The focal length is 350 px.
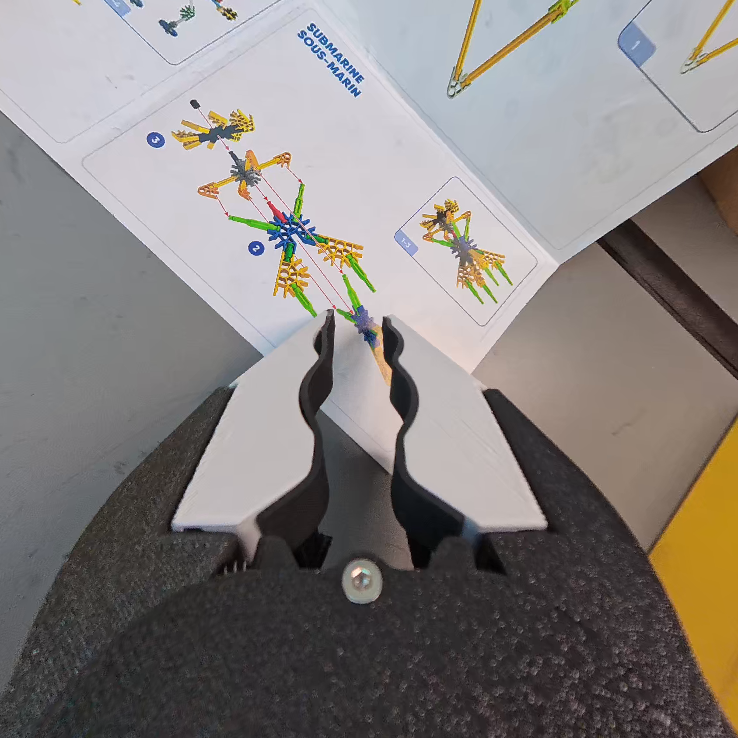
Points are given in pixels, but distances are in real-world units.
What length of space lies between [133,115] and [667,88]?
0.696 ft

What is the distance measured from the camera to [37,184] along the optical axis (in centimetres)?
13.3

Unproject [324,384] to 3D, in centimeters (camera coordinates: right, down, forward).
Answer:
(-1.4, 0.5, 11.1)

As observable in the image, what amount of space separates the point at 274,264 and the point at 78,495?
0.380 feet

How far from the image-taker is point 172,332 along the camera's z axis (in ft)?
0.464

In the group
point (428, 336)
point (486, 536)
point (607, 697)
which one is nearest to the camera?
point (607, 697)

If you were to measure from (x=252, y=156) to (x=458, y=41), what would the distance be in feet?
0.341

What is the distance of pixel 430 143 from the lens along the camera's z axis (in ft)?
0.595

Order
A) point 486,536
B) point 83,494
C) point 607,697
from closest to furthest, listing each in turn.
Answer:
1. point 607,697
2. point 486,536
3. point 83,494

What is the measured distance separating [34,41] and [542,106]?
21.5 centimetres

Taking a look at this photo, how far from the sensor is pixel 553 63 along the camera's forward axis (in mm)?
139

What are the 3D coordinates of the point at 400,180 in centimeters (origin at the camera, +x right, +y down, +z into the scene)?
(1.6, -9.6, 17.5)

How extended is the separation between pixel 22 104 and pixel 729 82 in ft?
0.863

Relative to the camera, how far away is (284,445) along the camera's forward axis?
0.258 ft

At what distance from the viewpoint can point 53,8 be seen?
14.0 cm

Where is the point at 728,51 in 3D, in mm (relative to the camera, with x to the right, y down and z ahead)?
(119, -106, 115)

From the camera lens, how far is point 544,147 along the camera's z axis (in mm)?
160

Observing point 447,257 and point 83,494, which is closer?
point 83,494

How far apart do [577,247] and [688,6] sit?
0.090m

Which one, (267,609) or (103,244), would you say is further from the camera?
(103,244)

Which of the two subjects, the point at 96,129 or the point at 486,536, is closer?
the point at 486,536

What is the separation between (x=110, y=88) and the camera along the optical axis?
0.470 feet

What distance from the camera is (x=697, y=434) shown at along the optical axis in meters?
0.210
